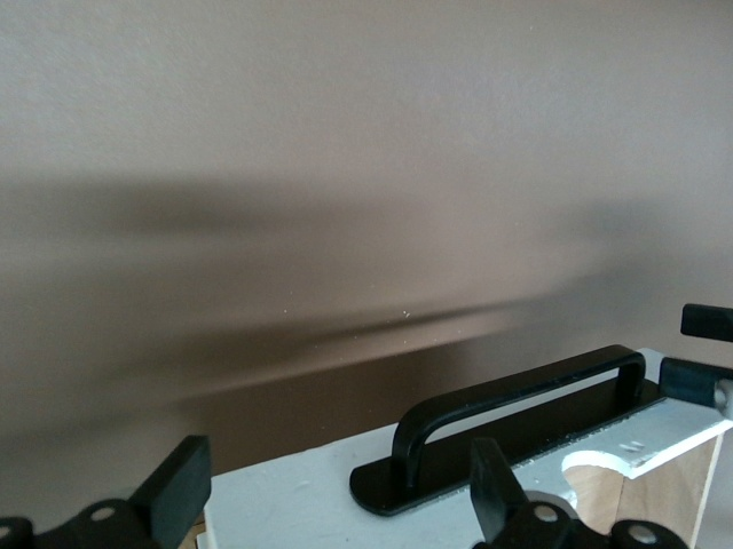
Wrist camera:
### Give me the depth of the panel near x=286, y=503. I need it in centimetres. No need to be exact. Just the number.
20

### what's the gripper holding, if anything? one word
Nothing

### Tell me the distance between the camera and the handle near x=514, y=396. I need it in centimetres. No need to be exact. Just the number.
23

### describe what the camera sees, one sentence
A white-painted wooden piece with a black fitting on it sits against a shiny brownish-grey surface, with black gripper parts at the edges of the frame.

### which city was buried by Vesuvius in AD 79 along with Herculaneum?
Pompeii

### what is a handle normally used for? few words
gripping to pull or lift something

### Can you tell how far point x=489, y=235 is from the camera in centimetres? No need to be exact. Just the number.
38

